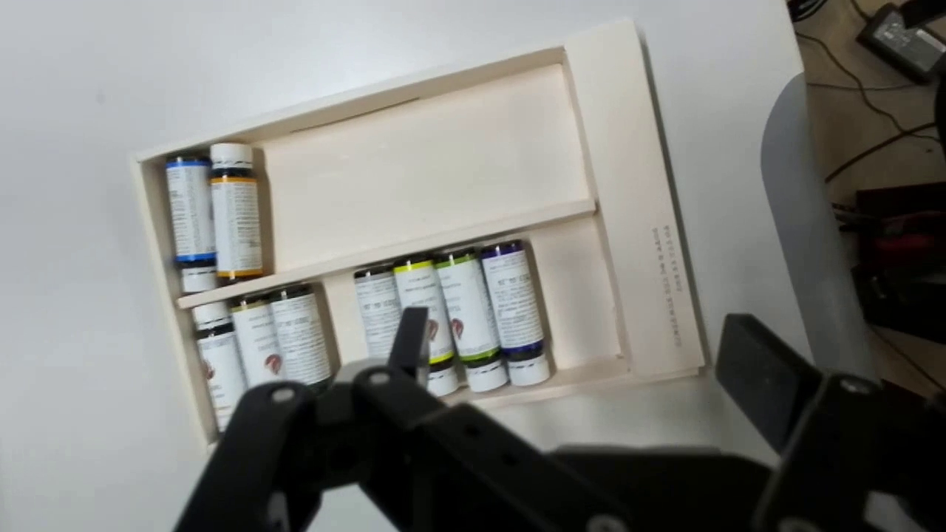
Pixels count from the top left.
I'm curious how long the bottle at <234, 194> is. Use a full sentence.
A ruler laid along the bottle at <234, 194> would read about 8.0 cm.
i wonder if the container at <458, 267> is wider than 1.1 cm
Yes or no?
Yes
Next, the distance between the container at <458, 267> and the bottle at <234, 194>. Use a full sentence.
Between the container at <458, 267> and the bottle at <234, 194>, the distance is 13.8 cm.
how long the container at <458, 267> is? Use a full sentence.
End to end, the container at <458, 267> spans about 8.0 cm.
